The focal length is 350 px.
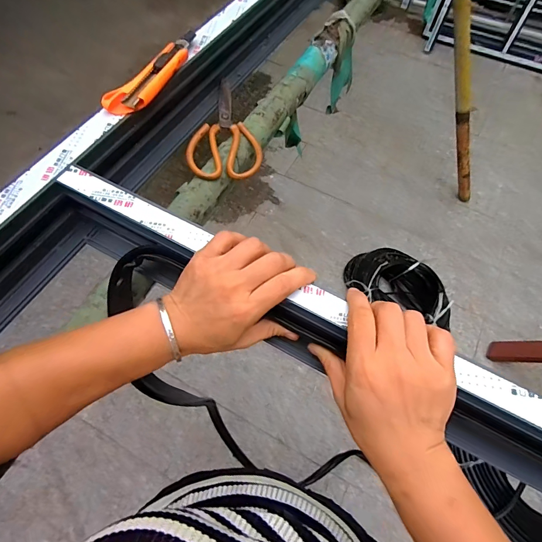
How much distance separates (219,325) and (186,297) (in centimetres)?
4.1

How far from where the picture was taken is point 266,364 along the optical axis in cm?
141.1

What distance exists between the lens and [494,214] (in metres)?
1.851

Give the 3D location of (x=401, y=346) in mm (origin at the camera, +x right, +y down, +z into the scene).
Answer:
(102, 59, 275)

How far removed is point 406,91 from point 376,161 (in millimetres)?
783

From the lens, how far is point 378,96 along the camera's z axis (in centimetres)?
238.9

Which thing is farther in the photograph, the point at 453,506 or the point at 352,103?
the point at 352,103

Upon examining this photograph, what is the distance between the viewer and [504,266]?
1.650 m

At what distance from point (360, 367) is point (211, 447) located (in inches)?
45.55

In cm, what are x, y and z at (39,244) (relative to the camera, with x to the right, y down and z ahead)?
(-25.6, -3.0, 38.9)

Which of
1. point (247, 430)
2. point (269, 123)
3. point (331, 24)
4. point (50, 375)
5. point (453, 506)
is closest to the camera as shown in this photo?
point (453, 506)

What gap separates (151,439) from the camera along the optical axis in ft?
4.255

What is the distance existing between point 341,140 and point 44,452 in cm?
207.4

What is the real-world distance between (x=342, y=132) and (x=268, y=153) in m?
0.466

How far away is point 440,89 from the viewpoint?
228.2 centimetres

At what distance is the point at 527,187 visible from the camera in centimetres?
210.4

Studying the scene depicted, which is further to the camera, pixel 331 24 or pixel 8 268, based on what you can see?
pixel 331 24

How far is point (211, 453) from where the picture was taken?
48.66 inches

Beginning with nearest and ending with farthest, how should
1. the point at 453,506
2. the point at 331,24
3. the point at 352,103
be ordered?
1. the point at 453,506
2. the point at 331,24
3. the point at 352,103

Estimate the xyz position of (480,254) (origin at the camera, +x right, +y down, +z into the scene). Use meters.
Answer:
(1.012, -0.079, 1.695)

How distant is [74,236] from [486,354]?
1609 mm

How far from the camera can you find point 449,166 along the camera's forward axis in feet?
6.624

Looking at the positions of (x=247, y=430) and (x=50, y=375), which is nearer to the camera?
(x=50, y=375)
